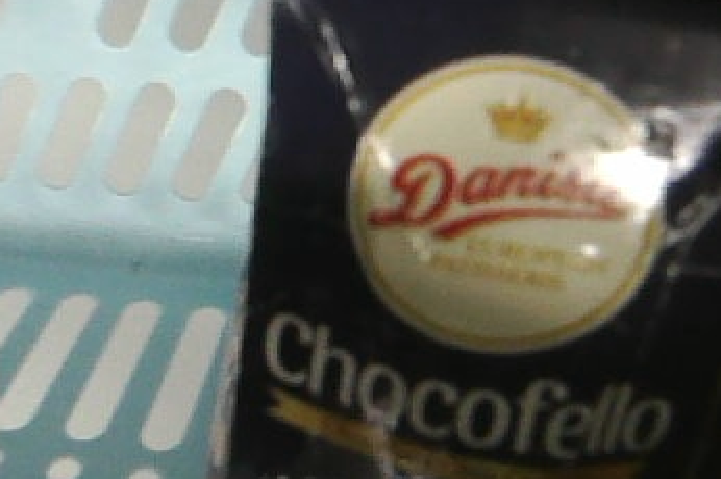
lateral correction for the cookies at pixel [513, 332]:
Right
